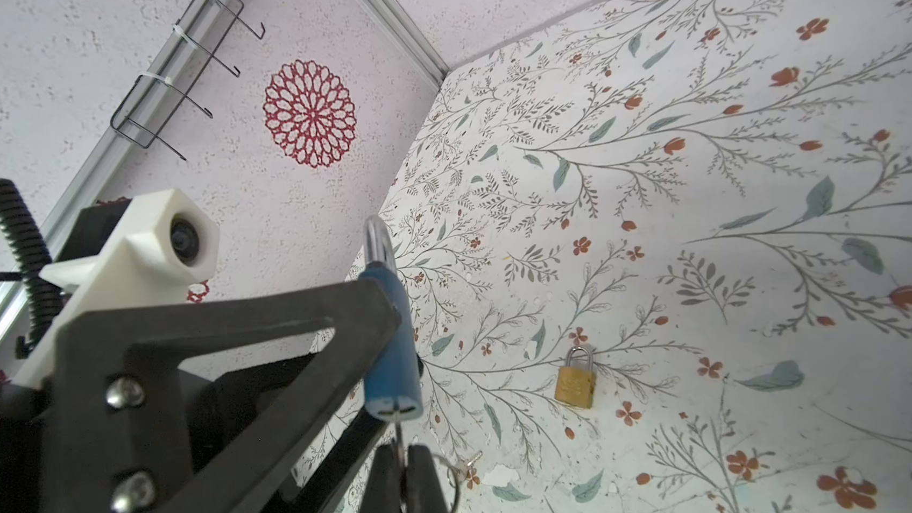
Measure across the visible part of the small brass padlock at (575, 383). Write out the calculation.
Real size ~ 4.4 cm
Edge pixels: (572, 404), (583, 346)
Size in pixels = sqrt((583 - 572)**2 + (404 - 346)**2) = 59 px
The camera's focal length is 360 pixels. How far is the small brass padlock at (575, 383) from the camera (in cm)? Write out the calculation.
Depth = focal length * real size / size in pixels = 360 * 4.4 / 59 = 26.8 cm
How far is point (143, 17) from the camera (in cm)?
50.2
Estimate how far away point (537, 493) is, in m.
0.260
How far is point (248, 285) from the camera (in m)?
0.622
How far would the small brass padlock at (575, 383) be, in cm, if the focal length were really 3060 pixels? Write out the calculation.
Depth = focal length * real size / size in pixels = 3060 * 4.4 / 59 = 228.2 cm
